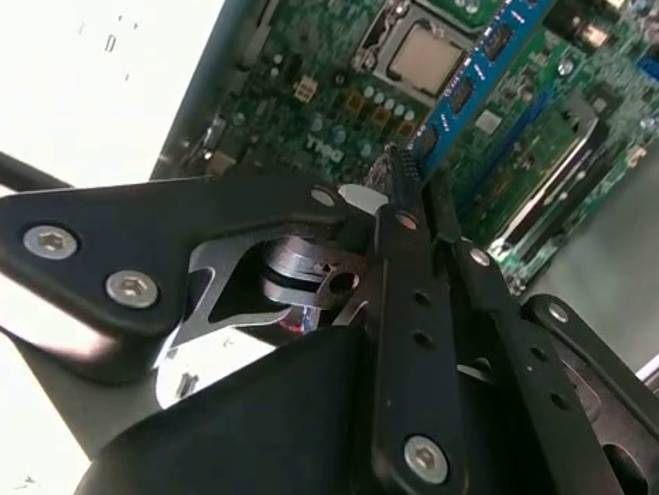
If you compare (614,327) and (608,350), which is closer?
(608,350)

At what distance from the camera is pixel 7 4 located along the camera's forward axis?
196 mm

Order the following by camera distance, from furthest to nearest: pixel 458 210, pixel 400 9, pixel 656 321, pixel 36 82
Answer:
pixel 458 210, pixel 400 9, pixel 656 321, pixel 36 82

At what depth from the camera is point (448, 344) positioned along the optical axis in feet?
0.288

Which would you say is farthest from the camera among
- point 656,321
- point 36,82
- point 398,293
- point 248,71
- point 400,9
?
point 248,71

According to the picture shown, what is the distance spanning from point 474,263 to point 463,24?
236 mm

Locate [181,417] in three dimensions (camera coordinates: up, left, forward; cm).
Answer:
(-2.0, 1.7, 6.7)

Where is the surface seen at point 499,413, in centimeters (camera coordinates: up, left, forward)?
(-2.6, -2.7, 8.7)

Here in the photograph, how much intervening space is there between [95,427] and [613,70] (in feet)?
1.127

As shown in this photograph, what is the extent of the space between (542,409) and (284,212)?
5.7 cm

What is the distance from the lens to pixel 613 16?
0.289m

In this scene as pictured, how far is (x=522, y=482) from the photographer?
0.076 meters

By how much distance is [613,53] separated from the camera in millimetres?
315

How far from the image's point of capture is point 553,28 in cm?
31.0

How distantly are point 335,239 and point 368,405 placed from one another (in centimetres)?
5.1

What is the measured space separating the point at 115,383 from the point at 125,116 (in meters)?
0.161

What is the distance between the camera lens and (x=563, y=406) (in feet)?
0.281

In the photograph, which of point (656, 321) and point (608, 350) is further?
point (656, 321)

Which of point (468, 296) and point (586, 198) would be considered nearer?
point (468, 296)

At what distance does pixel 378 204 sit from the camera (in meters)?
0.136

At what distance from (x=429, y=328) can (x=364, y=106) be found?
27.8 cm

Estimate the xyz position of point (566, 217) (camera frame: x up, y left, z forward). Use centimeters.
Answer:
(2.1, -16.1, 37.0)

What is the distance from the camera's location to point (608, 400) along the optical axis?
10.2 centimetres
